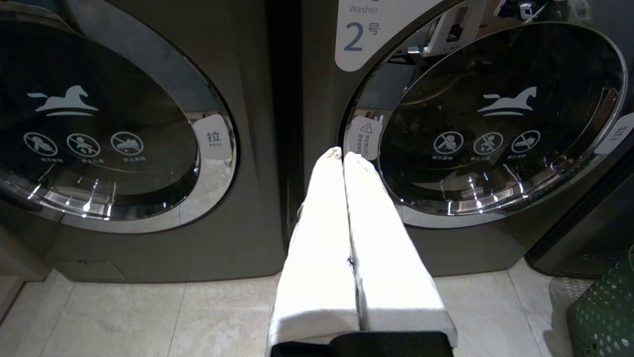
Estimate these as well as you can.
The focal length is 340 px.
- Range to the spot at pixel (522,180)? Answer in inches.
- 29.0 in
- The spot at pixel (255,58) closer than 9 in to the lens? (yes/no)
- no
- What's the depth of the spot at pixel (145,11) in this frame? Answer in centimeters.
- 43.9 cm
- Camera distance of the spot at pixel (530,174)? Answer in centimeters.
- 72.7 cm
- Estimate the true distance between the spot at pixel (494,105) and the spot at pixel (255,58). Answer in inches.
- 15.9 in
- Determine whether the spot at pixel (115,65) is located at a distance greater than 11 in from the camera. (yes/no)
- yes
